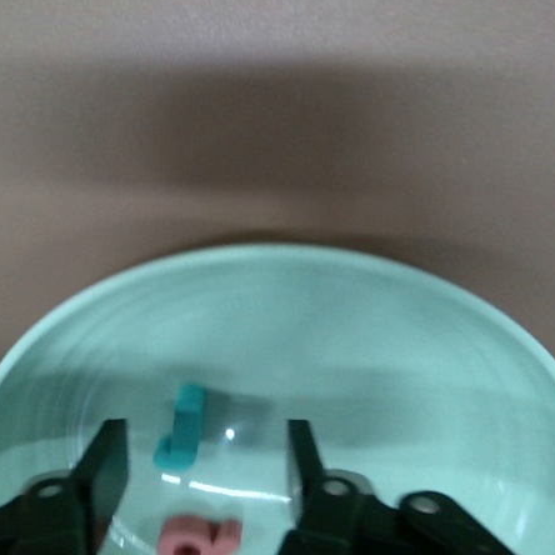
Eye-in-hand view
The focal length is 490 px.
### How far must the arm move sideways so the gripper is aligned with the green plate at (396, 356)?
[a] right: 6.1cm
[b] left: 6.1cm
a

